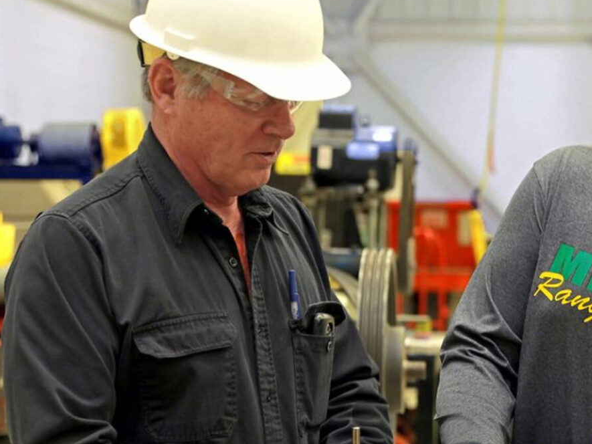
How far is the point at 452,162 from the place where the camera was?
9457mm

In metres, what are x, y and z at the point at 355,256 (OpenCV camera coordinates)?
(0.21, 0.12, 4.05)

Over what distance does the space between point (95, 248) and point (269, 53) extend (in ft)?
0.93

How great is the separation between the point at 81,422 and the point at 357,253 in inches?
117

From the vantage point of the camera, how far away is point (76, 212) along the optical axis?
4.03 feet

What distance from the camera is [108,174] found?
1.33 metres

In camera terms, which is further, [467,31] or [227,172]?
[467,31]

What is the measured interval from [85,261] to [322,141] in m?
3.63

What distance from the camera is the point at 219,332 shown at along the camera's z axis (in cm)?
126

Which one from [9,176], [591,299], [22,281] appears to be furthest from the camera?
[9,176]

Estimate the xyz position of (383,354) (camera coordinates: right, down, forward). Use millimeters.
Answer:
(218, 329, 2905)

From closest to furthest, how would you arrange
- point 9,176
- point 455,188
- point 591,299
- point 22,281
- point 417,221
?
point 22,281 → point 591,299 → point 9,176 → point 417,221 → point 455,188

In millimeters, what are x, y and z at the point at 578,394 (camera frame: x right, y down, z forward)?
(345, 211, 1407)

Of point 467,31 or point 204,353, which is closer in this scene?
point 204,353

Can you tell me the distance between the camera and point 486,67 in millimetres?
9468

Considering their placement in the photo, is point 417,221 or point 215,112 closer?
point 215,112

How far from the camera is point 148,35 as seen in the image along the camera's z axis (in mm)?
1305

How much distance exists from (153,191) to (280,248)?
0.20 metres

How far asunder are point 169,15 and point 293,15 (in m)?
0.14

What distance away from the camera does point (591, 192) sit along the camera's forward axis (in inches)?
57.8

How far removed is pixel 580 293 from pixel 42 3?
21.5 ft

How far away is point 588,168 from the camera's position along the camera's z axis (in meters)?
1.49

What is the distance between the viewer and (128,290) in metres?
1.22
